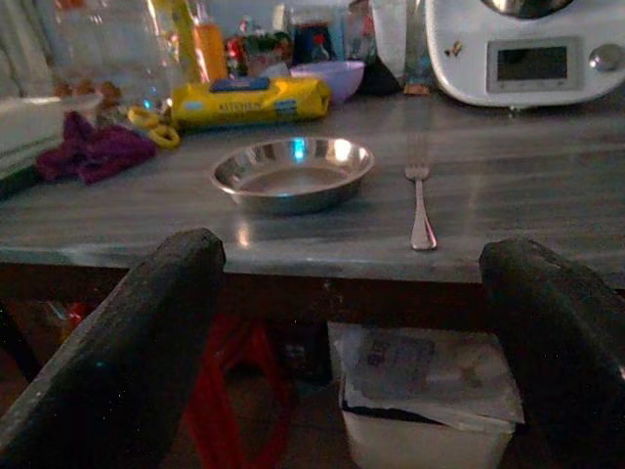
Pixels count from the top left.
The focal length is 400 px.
checking depth order, the bowl seen at (291,173) or the steel fork seen at (420,204) nearer the camera? Tell me briefly.
=> Looks like the steel fork.
Please compute the straight-line distance between the bowl seen at (291,173) and the steel fork seen at (420,204). (Unit: millimeters) Tell me briefly.
=> 131 millimeters
Compare the depth of pixel (251,211) and pixel (506,74); which is closer to the camera? Tell me briefly.
=> Looks like pixel (251,211).
quick check: pixel (223,357) or pixel (228,33) closer to cam? Tell me briefly.
=> Pixel (223,357) sits closer.
what is distance between pixel (110,56) and pixel (595,312)
(Unit: millimeters) Tell me briefly.
=> Straight line: 1001 millimeters.
At what distance from the camera does pixel (595,312) appear? (Unit: millimeters) Tell me briefly.
=> Roughly 66 millimeters from the viewpoint.
Is distance camera to pixel (525,277) smaller than 40 millimeters? Write 1 for yes and 0 for no.
=> 0
